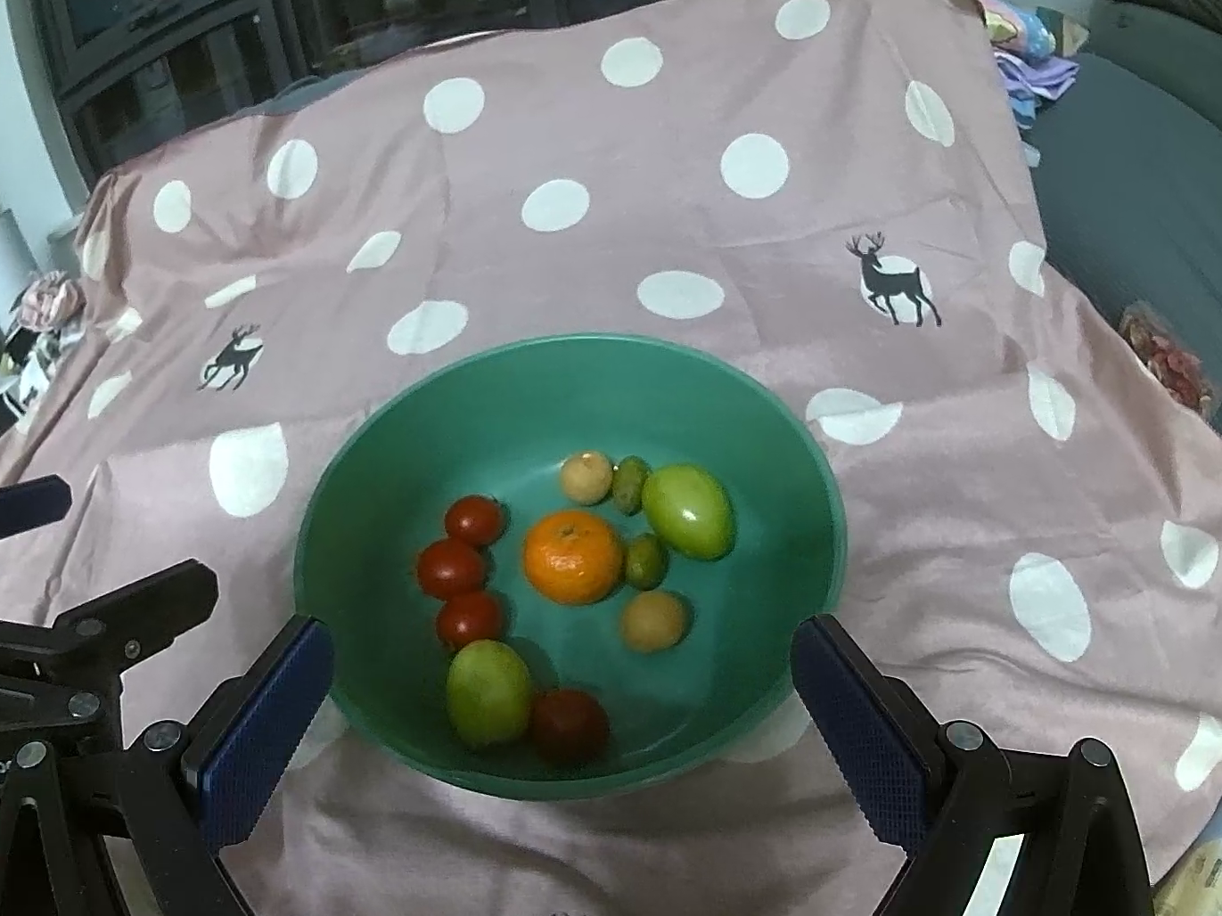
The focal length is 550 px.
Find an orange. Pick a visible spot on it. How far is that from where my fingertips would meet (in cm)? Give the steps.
Where the fingertips would meet: at (569, 611), depth ≈ 12.9 cm
Orange: at (571, 556), depth ≈ 22.8 cm
Ahead = object depth - fingertip depth = 22.8 - 12.9 = 9.9 cm
Right of the fingertips ≈ 0.2 cm
Down from the fingertips ≈ 0.4 cm
Straight-line distance = sqrt(ahead^2 + right^2 + down^2) = sqrt(9.9^2 + 0.2^2 + 0.4^2) = 9.9 cm
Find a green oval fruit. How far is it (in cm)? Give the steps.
Location: (685, 503)
Opposite edges: (673, 465), (706, 559)
Span in pixels = sqrt((706 - 673)^2 + (559 - 465)^2) = 100 px
Actual span ≈ 4.6 cm
Distance from the camera = focal length * actual span / span in pixels = 550 * 4.6 / 100 = 25.3 cm
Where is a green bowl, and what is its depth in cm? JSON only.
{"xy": [492, 423], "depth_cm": 28.0}
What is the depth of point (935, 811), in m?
0.052
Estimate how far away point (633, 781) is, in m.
0.125
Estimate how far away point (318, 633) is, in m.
0.100
